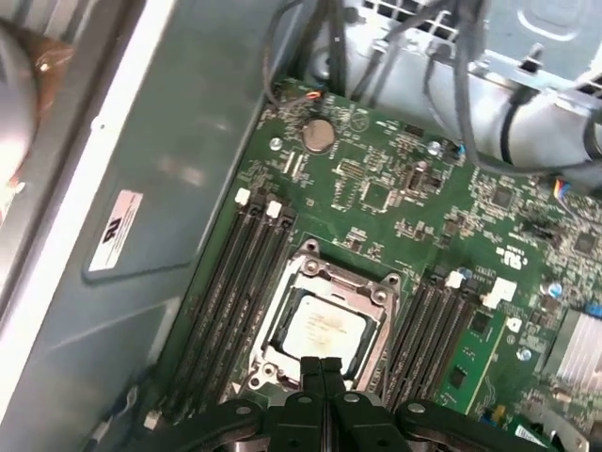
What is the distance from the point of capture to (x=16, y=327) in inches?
3.62

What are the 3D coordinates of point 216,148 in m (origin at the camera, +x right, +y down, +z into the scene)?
(-0.043, -0.043, 0.197)

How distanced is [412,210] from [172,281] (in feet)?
0.496

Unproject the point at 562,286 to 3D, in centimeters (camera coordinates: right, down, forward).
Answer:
(16.6, 3.5, 23.1)

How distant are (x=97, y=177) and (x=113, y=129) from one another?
0.013 meters

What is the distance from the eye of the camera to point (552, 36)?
15.5cm

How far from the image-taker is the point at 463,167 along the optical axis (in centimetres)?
23.6

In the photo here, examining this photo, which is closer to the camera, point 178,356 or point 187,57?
point 187,57

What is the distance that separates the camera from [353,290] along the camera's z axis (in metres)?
0.230

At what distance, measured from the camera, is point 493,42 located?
6.13 inches

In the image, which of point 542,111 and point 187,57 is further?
point 542,111

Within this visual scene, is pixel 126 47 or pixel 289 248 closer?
pixel 126 47

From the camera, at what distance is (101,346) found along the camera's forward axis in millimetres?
163

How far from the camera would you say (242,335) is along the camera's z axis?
0.769 ft

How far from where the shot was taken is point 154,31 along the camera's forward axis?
93 mm

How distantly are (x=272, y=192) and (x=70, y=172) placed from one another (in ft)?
0.504

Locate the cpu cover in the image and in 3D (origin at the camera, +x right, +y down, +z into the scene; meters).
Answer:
[349,280], at (0.031, 0.031, 0.230)

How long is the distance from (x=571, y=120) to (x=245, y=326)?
0.836ft
